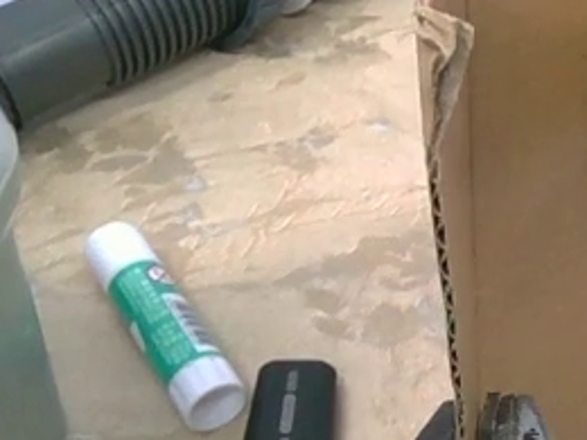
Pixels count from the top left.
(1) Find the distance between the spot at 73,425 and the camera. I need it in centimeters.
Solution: About 31.6 centimeters
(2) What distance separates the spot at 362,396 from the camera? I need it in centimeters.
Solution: About 30.9 centimeters
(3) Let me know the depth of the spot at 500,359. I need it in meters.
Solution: About 0.196 meters
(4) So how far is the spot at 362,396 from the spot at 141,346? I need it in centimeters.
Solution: About 7.0 centimeters
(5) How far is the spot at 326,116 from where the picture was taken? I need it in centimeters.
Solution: About 41.2 centimeters
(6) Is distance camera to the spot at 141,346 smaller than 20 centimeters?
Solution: No
